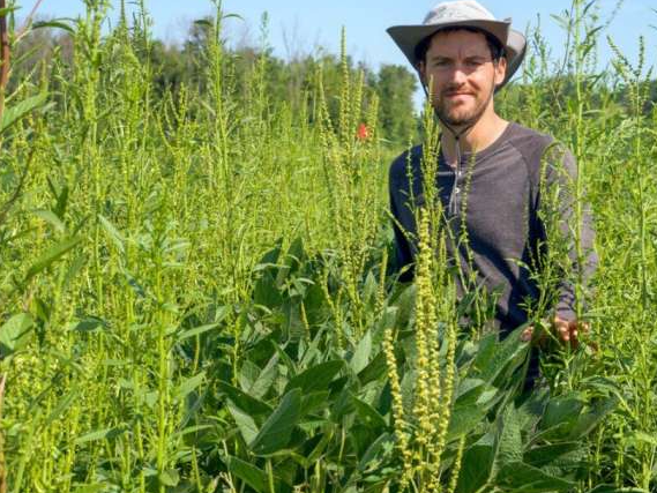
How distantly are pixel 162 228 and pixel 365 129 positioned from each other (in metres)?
1.88

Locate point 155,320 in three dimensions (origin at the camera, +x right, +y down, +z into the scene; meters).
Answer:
(-0.28, 0.12, 1.49)

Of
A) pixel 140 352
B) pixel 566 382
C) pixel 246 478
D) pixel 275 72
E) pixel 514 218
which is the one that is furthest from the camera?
pixel 275 72

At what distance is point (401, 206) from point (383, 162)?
164 inches

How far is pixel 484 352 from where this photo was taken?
243 cm

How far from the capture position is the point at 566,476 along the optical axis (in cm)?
213

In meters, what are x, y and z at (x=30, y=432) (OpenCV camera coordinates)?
(-0.38, 0.24, 1.17)

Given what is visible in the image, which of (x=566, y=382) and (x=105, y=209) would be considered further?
(x=566, y=382)

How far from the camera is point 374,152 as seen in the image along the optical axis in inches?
125

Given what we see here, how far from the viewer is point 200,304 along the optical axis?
221 centimetres

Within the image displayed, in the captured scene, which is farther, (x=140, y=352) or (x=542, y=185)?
(x=542, y=185)

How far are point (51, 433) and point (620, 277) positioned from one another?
1.41 metres

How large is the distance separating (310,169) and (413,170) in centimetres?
50

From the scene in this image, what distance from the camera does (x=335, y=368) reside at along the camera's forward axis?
7.05 feet

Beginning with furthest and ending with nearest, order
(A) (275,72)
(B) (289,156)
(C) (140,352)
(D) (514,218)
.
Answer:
(A) (275,72) → (B) (289,156) → (D) (514,218) → (C) (140,352)

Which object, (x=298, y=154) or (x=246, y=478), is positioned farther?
(x=298, y=154)

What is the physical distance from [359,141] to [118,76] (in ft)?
3.55

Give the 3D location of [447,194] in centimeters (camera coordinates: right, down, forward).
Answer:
(46, -20, 350)

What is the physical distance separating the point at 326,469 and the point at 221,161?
778 millimetres

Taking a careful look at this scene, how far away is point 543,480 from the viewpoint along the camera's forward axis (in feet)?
6.31

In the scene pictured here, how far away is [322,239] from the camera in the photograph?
4.12m

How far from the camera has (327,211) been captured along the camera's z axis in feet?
13.1

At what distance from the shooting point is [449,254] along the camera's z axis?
3424 mm
